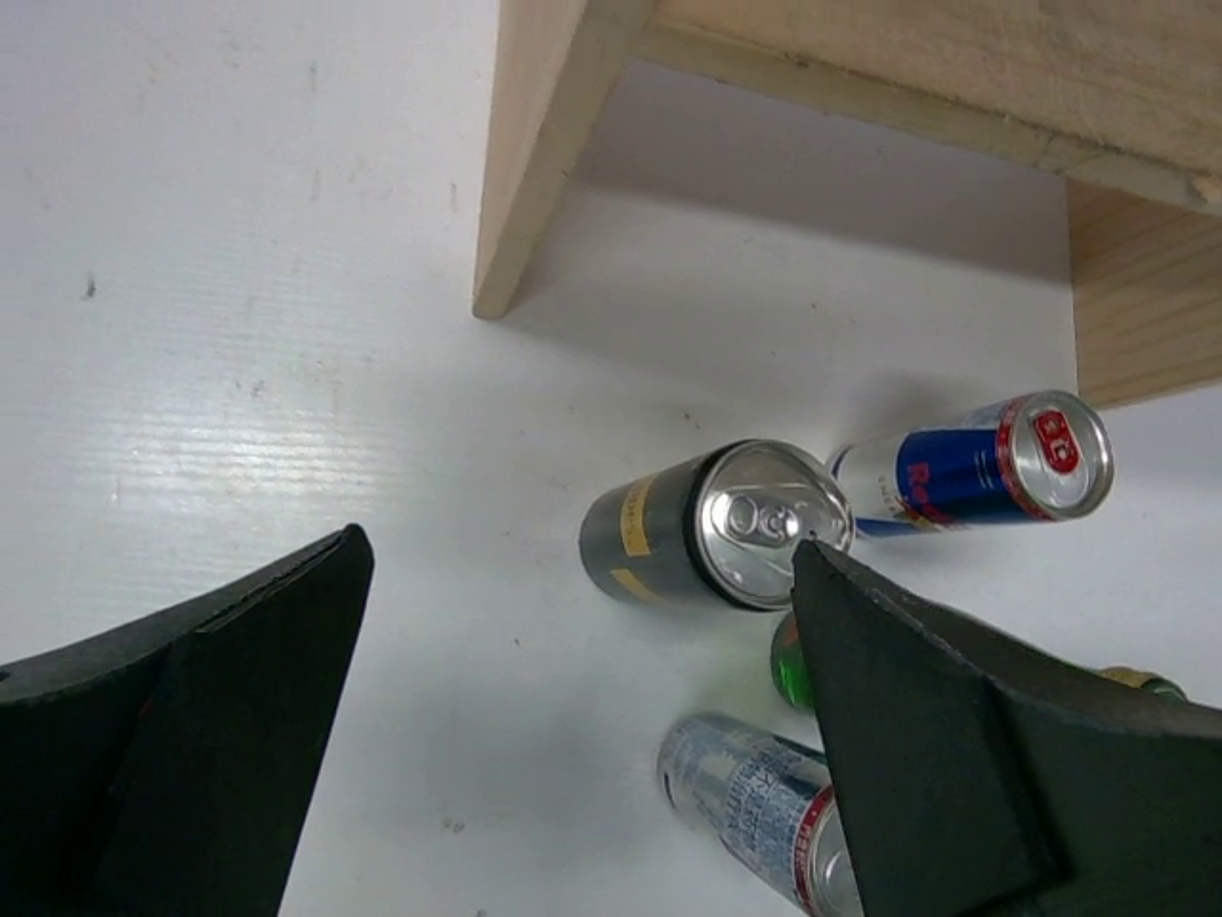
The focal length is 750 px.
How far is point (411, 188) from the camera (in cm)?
36.4
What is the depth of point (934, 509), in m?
0.332
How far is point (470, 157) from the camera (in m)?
0.376
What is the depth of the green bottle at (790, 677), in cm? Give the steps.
Actual size ≈ 4.0 cm
Edge pixels: (779, 626), (797, 706)
Apparent size = sqrt((797 - 779)^2 + (706 - 626)^2) = 82 px
Depth = focal length * actual size / apparent size = 750 * 4.0 / 82 = 36.6 cm
